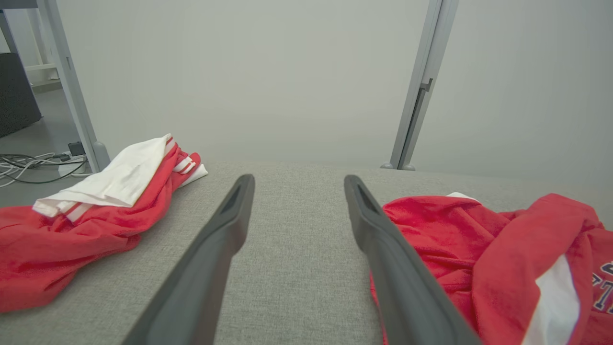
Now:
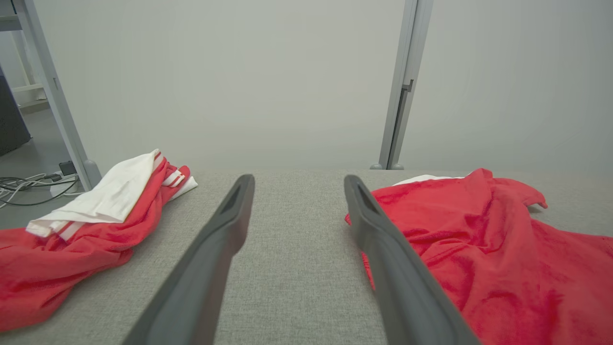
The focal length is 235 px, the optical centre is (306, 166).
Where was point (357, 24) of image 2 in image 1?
[379, 17]
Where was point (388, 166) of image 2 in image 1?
[399, 166]
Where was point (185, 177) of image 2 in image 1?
[195, 164]
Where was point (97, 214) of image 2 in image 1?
[106, 197]
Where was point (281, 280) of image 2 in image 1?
[293, 277]
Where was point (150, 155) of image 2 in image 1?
[162, 139]
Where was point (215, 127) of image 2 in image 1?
[226, 115]
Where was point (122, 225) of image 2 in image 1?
[131, 209]
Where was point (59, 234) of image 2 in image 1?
[66, 214]
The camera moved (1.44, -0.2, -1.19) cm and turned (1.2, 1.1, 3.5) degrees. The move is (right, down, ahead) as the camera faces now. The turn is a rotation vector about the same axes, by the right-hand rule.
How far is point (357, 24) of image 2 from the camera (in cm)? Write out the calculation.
In image 1: (379, 17)
Lens distortion: small
Without the rotation = (379, 17) rotated by (-1.2, -1.1, -3.5) degrees = (364, 21)
Disparity in x = 364 - 357 = 7 px, too small to triangulate
Depth ~ 59.4 cm
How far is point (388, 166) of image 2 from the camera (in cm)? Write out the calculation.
In image 1: (399, 166)
Lens distortion: small
Without the rotation = (399, 166) rotated by (-1.2, -1.1, -3.5) degrees = (394, 165)
Disparity in x = 394 - 388 = 6 px, too small to triangulate
Depth ~ 78.8 cm
